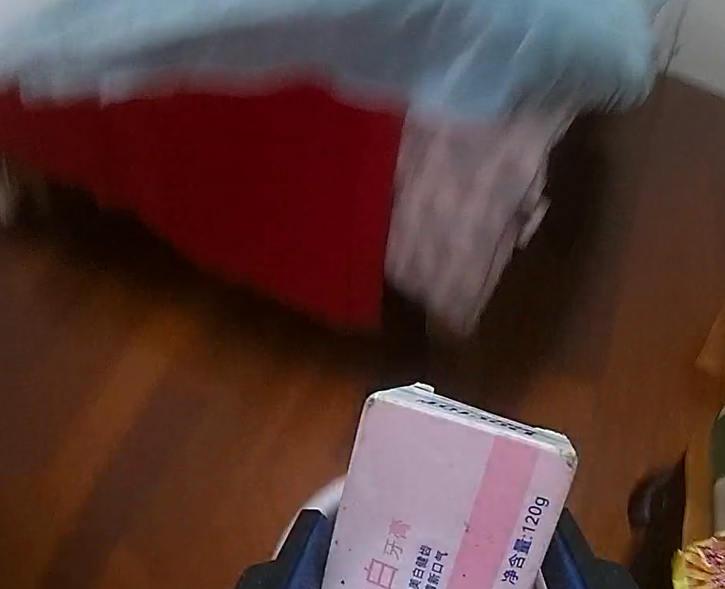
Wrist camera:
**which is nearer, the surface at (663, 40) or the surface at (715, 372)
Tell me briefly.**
Should be the surface at (715, 372).

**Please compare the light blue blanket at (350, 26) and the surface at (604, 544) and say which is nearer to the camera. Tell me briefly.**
Going with the light blue blanket at (350, 26).

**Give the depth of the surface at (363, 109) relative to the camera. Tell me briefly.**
Looks like 0.548 m.

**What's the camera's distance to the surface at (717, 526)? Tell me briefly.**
Close to 0.312 m.

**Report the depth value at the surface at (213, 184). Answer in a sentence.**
It's roughly 0.755 m from the lens.

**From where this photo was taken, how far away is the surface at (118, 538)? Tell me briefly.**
Approximately 0.655 m.

